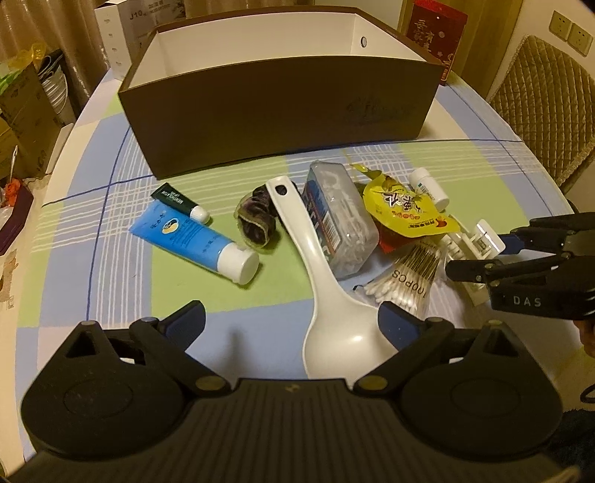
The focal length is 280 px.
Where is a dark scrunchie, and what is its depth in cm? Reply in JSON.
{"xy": [256, 219], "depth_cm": 21.7}
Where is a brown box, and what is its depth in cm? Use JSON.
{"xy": [282, 100], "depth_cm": 24.3}
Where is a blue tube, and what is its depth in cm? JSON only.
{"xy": [197, 237], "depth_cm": 21.9}
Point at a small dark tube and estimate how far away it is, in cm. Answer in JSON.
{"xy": [178, 201], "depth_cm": 25.4}
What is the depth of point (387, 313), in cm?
12.9
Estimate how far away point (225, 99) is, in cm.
22.6
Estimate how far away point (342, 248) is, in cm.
19.2
